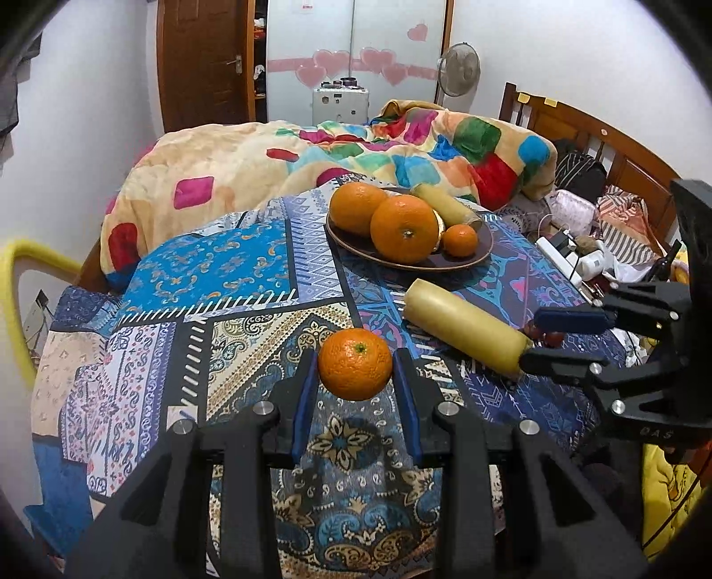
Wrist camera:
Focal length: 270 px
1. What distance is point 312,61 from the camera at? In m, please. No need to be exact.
Approximately 1.5 metres.
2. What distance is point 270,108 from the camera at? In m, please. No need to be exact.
Approximately 1.6 metres.
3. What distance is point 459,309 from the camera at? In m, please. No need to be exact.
Approximately 0.2 metres.
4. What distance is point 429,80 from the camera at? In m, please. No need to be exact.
Approximately 1.7 metres.
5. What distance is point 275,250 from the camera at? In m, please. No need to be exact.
Approximately 0.3 metres.
